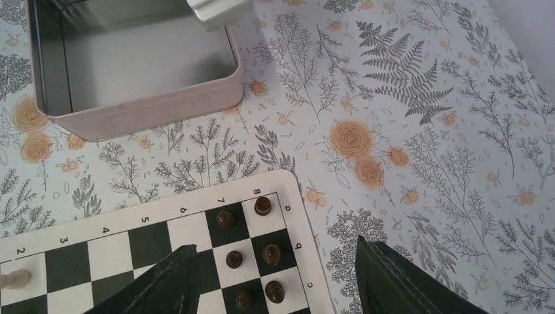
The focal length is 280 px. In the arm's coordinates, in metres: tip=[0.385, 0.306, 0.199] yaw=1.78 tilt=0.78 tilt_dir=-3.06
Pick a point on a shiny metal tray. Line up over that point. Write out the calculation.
Shiny metal tray: at (122, 50)
Going straight down, the gripper lands at: (264, 256)
Error right in the picture ~ -0.170 m
Error up in the picture ~ 0.224 m
Picture right, in the arm's axes = (cos(yaw), sin(yaw)) = (cos(1.78), sin(1.78)) = (-0.208, 0.978)
Picture up, in the arm's axes = (-sin(yaw), cos(yaw)) = (-0.978, -0.208)
Move = error right * picture right + error up * picture up = -0.170 * (-0.208, 0.978) + 0.224 * (-0.978, -0.208) = (-0.184, -0.213) m
New position = tip + move = (0.385, 0.306) + (-0.184, -0.213) = (0.201, 0.093) m
Length of the move = sqrt((-0.184)**2 + (-0.213)**2) = 0.281 m
Already lined up (within 0.02 m)? 0.281 >= 0.02, so no
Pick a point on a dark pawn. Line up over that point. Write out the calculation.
Dark pawn: at (274, 289)
Going straight down, the gripper lands at: (264, 256)
Error right in the picture ~ 0.009 m
Error up in the picture ~ -0.028 m
Picture right, in the arm's axes = (cos(yaw), sin(yaw)) = (cos(1.78), sin(1.78)) = (-0.208, 0.978)
Picture up, in the arm's axes = (-sin(yaw), cos(yaw)) = (-0.978, -0.208)
Move = error right * picture right + error up * picture up = 0.009 * (-0.208, 0.978) + (-0.028) * (-0.978, -0.208) = (0.026, 0.015) m
New position = tip + move = (0.385, 0.306) + (0.026, 0.015) = (0.411, 0.321) m
Length of the move = sqrt(0.026**2 + 0.015**2) = 0.030 m
Already lined up (within 0.02 m)? 0.030 >= 0.02, so no
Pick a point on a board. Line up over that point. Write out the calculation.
Board: at (86, 255)
Going straight down, the gripper lands at: (264, 256)
Error right in the picture ~ -0.165 m
Error up in the picture ~ -0.001 m
Picture right, in the arm's axes = (cos(yaw), sin(yaw)) = (cos(1.78), sin(1.78)) = (-0.208, 0.978)
Picture up, in the arm's axes = (-sin(yaw), cos(yaw)) = (-0.978, -0.208)
Move = error right * picture right + error up * picture up = -0.165 * (-0.208, 0.978) + (-0.001) * (-0.978, -0.208) = (0.035, -0.161) m
New position = tip + move = (0.385, 0.306) + (0.035, -0.161) = (0.420, 0.145) m
Length of the move = sqrt(0.035**2 + (-0.161)**2) = 0.165 m
Already lined up (within 0.02 m)? 0.165 >= 0.02, so no
